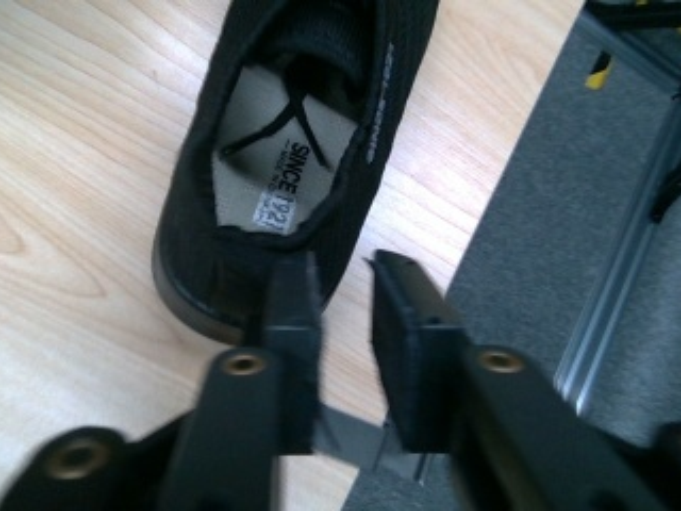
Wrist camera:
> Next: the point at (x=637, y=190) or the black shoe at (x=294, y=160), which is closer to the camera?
The black shoe at (x=294, y=160).
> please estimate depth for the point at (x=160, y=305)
202 mm.
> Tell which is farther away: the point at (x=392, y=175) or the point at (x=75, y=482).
The point at (x=392, y=175).
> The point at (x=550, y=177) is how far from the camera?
1053 mm.
